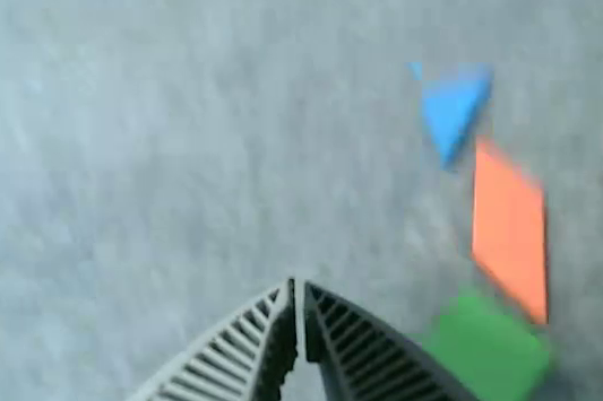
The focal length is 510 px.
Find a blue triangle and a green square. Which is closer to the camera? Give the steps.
Blue triangle: at (451, 102), depth ≈ 22.4 cm
Green square: at (483, 345), depth ≈ 16.9 cm
Compare the depths: 16.9 < 22.4
Closer: green square
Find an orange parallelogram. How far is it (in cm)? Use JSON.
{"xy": [509, 224], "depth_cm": 18.7}
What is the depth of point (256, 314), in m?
0.107
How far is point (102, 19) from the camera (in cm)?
29.9
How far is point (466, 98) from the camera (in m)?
0.221
